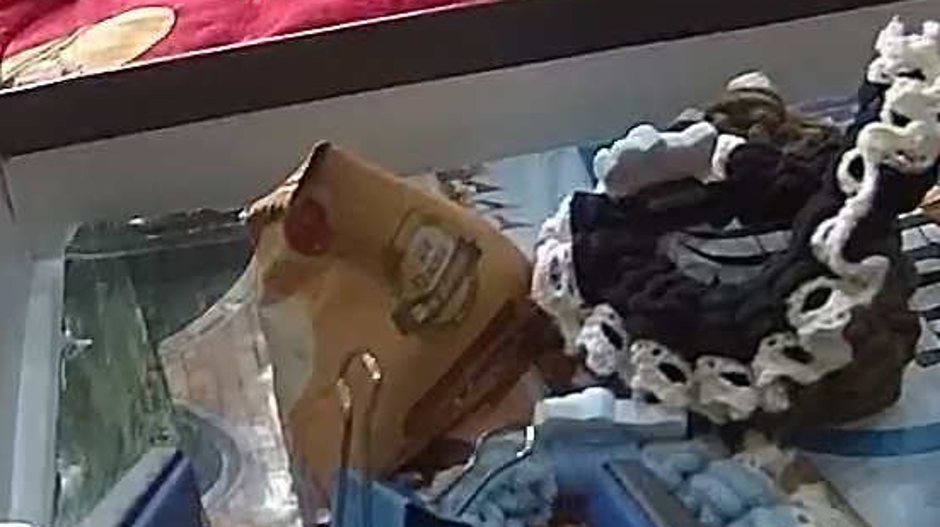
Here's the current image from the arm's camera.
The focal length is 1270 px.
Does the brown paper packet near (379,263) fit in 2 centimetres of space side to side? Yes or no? No
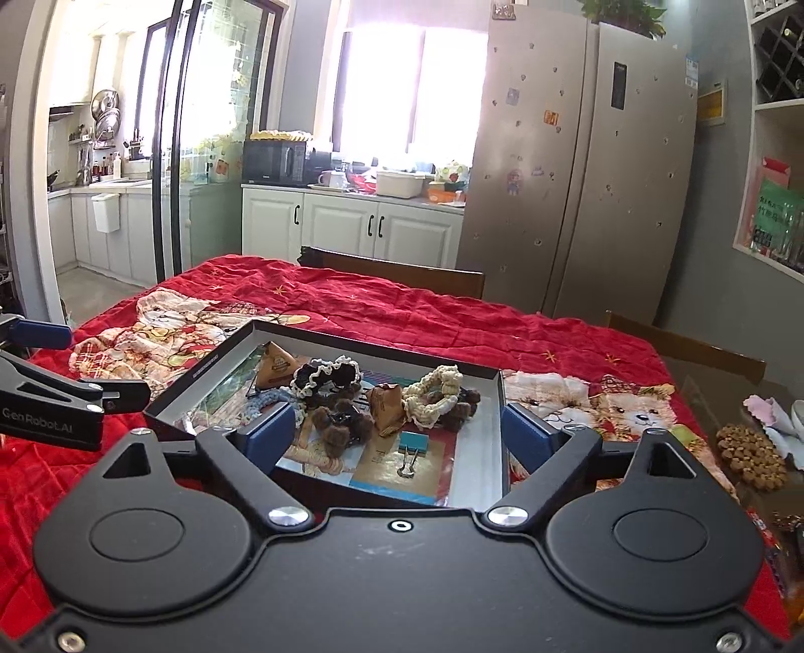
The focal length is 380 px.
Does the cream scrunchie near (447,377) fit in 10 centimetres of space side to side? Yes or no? Yes
